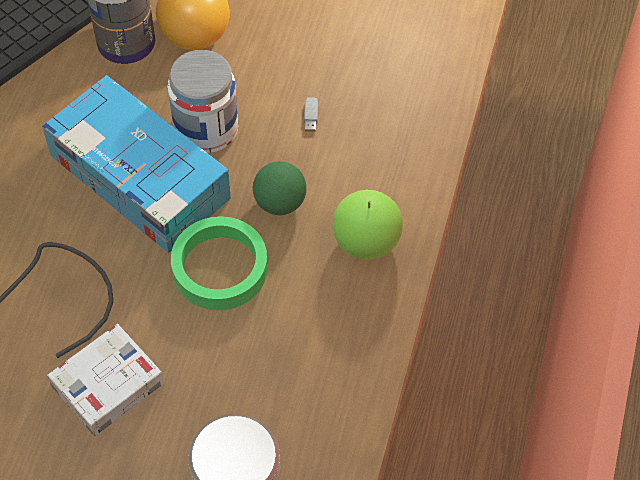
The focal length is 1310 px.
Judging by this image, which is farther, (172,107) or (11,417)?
(172,107)

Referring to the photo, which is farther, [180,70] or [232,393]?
[180,70]

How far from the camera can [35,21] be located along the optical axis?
150.1 cm

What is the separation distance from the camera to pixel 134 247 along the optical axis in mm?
1365

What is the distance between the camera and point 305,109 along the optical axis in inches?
57.05

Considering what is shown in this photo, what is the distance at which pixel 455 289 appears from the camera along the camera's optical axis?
6.799 ft

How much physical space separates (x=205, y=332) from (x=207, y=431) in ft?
0.418

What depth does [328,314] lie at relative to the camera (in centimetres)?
132.5

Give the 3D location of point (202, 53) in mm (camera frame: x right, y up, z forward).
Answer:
(-124, 196, 1373)

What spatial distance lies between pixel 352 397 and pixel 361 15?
0.490 metres

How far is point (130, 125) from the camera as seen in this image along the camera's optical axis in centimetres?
137.7

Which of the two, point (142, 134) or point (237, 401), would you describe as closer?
point (237, 401)

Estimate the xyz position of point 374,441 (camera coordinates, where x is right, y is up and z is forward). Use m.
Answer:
(0.052, -0.194, 1.254)

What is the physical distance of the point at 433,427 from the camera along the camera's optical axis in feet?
6.393

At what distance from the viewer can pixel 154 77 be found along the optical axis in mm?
1482

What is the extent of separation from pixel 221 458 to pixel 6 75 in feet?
1.753

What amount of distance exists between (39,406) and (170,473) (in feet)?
0.486
